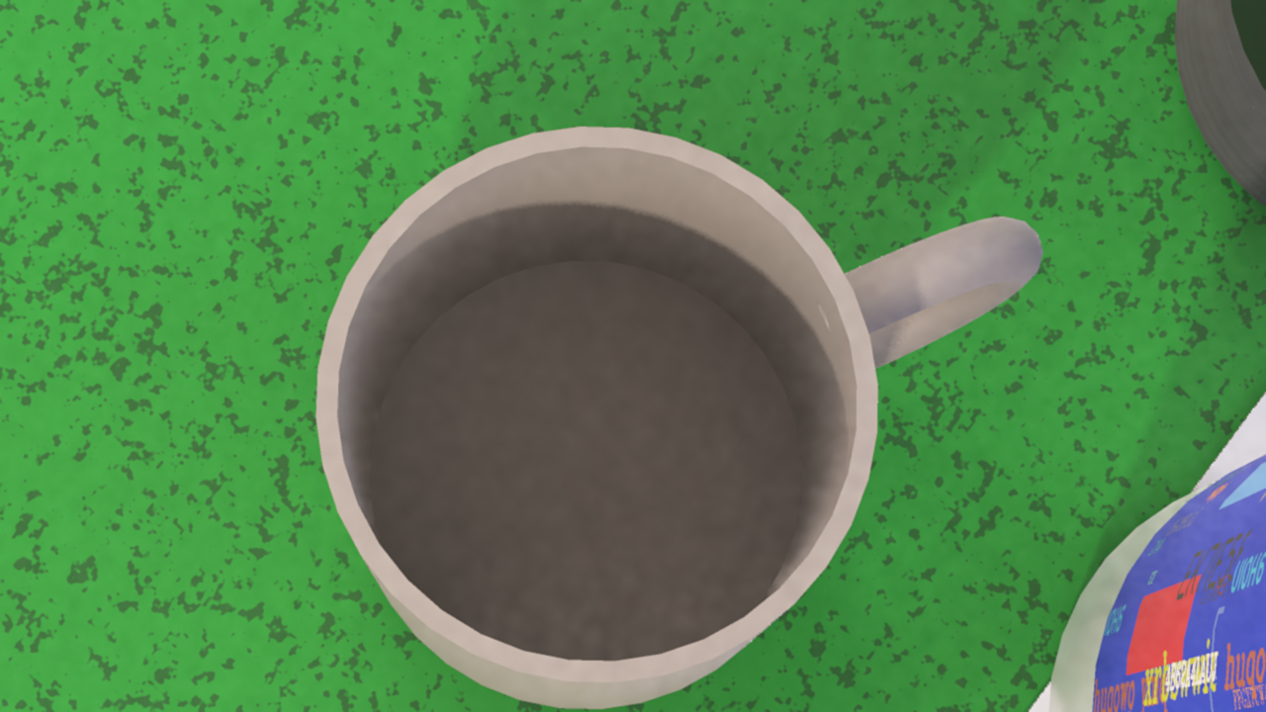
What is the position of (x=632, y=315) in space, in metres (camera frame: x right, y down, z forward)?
(0.000, -0.007, 0.503)

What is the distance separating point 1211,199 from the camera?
0.514m

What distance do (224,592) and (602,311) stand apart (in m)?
0.081

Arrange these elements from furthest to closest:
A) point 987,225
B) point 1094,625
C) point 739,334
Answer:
point 739,334, point 1094,625, point 987,225

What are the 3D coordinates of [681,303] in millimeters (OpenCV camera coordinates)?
(8, -9, 503)

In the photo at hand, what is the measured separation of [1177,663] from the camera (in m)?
0.399

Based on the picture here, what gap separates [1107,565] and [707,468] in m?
0.070

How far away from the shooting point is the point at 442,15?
514 millimetres

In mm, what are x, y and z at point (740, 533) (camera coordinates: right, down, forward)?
(18, 30, 497)

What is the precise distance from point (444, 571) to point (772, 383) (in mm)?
65

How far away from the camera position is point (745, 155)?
51.2 cm

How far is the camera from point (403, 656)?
0.496 metres

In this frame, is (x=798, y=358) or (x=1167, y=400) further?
(x=1167, y=400)

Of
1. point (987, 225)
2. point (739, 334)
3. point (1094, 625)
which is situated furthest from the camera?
point (739, 334)

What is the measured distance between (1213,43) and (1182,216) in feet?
0.117

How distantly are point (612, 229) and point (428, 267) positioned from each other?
0.036 m

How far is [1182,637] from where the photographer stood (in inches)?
15.65

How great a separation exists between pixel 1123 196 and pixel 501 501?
0.400ft

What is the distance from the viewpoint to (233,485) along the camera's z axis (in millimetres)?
500

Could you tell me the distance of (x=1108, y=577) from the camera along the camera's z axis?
48.1 cm

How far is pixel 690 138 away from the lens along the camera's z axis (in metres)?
0.512

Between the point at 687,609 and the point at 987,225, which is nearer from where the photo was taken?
the point at 987,225
